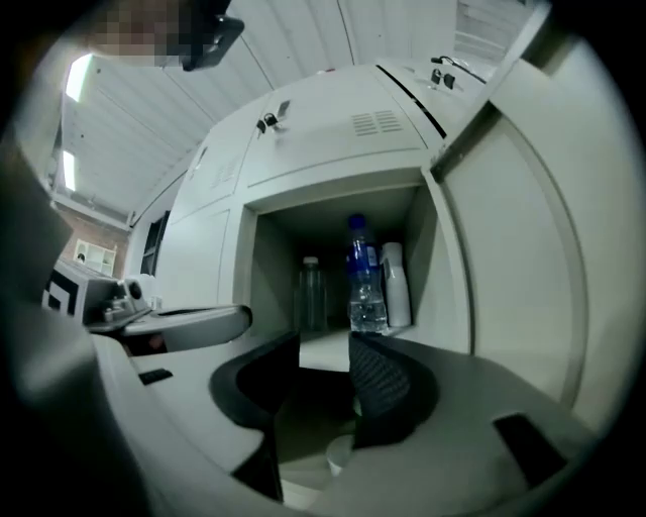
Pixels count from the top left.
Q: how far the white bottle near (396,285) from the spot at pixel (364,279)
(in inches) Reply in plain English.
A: 5 inches
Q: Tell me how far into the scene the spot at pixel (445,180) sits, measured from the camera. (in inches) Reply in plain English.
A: That's 5 inches.
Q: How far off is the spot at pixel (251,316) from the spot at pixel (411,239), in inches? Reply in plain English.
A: Around 12 inches, point to point.
